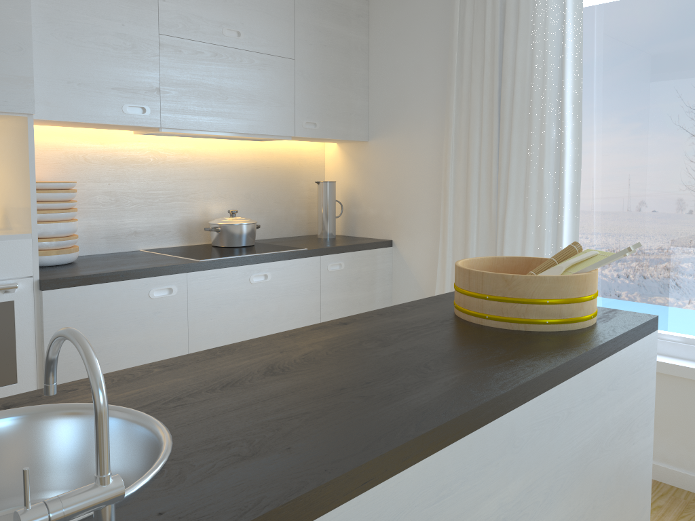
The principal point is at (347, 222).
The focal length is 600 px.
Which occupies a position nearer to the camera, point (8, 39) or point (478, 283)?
point (478, 283)

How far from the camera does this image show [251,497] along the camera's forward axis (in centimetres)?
70

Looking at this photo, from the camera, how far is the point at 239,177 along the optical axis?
3.51m

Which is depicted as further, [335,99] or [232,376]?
[335,99]

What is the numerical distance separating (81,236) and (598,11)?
2.67 meters

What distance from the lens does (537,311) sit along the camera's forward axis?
57.8 inches

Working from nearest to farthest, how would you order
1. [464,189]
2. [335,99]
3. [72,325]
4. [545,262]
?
[545,262]
[72,325]
[464,189]
[335,99]

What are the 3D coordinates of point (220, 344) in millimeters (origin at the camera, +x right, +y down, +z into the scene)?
(-585, 566, 2776)

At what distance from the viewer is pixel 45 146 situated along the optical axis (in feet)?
8.98

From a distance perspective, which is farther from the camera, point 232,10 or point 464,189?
point 464,189

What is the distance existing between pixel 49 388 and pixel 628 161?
8.75ft

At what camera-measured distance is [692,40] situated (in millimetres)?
2543

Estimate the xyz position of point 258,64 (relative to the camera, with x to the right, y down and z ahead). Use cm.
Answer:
(-46, -82, 309)

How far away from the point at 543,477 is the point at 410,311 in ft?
1.97

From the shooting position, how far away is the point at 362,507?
79cm

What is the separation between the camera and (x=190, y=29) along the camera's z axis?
2.80 meters

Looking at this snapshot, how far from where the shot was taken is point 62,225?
253 cm

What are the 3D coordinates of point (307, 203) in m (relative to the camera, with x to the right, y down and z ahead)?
(-0.26, -0.13, 3.91)

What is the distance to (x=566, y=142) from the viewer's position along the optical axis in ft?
9.11

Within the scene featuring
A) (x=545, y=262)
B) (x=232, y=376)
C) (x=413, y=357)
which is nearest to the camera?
(x=232, y=376)

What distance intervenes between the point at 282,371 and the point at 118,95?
1.85 metres

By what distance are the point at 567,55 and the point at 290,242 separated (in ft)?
5.78

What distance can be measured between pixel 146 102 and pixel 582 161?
6.72 ft
